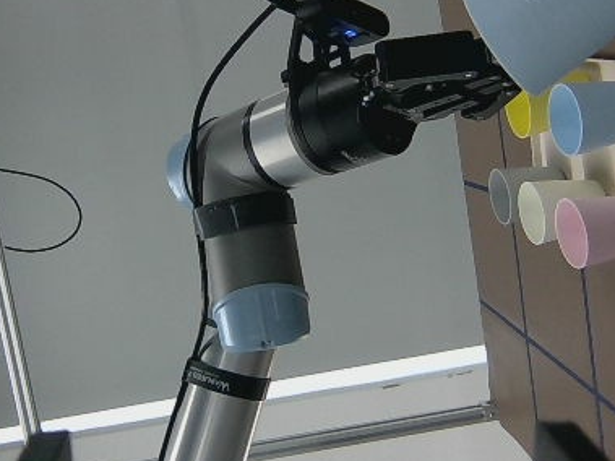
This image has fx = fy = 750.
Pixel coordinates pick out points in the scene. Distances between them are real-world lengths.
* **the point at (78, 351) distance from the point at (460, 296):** 1.03m
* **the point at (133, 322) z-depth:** 2.04m
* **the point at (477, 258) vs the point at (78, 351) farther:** The point at (78, 351)
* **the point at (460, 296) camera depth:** 1.96m
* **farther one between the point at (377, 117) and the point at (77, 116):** The point at (77, 116)
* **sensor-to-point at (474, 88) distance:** 0.44m
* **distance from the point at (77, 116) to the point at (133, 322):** 0.57m
